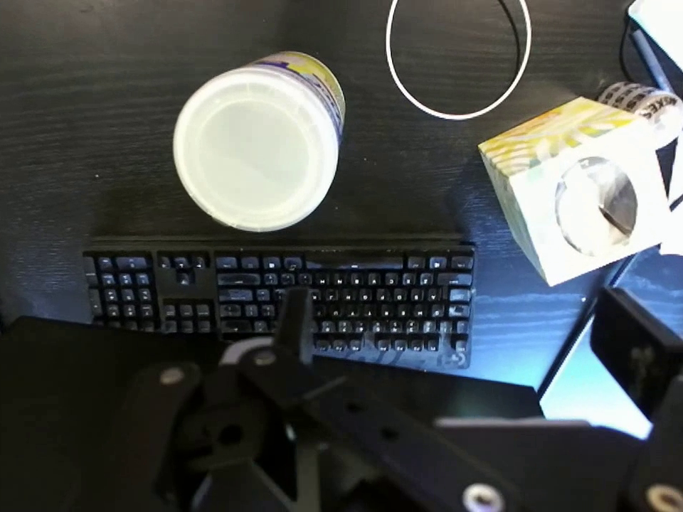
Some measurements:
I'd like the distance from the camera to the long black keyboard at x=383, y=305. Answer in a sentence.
The camera is separated from the long black keyboard at x=383, y=305 by 0.576 meters.
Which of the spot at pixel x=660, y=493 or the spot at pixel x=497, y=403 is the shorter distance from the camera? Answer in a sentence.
Looking at the spot at pixel x=660, y=493 and the spot at pixel x=497, y=403, the camera sits closer to the spot at pixel x=660, y=493.
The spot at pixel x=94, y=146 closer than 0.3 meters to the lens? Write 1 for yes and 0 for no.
0
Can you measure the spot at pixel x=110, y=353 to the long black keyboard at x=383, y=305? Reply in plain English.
Straight-line distance, the spot at pixel x=110, y=353 to the long black keyboard at x=383, y=305: 0.282 meters.
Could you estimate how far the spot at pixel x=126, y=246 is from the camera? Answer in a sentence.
The estimated depth of the spot at pixel x=126, y=246 from the camera is 0.577 meters.
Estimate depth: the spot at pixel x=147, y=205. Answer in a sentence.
Along the camera's viewing axis, the spot at pixel x=147, y=205 is 0.581 meters out.
